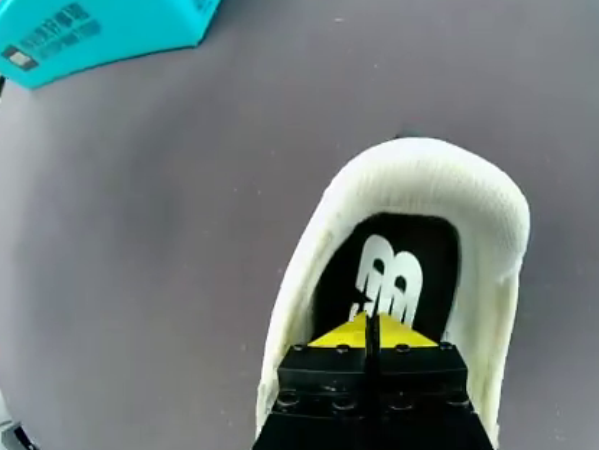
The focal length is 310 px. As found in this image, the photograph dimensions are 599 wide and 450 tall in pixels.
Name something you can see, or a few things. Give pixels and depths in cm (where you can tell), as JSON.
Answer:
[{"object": "black insole", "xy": [383, 267], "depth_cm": 13.7}, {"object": "cream collar", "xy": [325, 217]}]

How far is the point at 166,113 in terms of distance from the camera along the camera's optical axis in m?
0.204

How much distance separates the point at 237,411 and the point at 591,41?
0.408 m

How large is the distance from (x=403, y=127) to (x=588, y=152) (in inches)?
5.41

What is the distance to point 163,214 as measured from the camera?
198 millimetres

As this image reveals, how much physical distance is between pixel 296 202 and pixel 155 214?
10.5 centimetres

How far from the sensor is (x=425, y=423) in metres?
0.059

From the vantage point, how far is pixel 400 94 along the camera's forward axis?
6.53 inches

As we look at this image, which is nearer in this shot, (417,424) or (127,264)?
(417,424)

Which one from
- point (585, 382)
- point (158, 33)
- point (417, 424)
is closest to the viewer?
point (417, 424)

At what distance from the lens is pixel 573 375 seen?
0.419 ft

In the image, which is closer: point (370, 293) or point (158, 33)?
point (370, 293)

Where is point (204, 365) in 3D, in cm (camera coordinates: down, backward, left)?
(9.5, -18.7, 7.0)

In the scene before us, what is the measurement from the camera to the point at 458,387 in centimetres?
6.8

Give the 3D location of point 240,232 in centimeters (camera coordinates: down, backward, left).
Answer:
(0.5, -18.4, 3.6)

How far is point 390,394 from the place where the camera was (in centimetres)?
7.1

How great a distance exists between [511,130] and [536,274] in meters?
0.093

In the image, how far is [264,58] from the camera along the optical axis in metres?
0.188
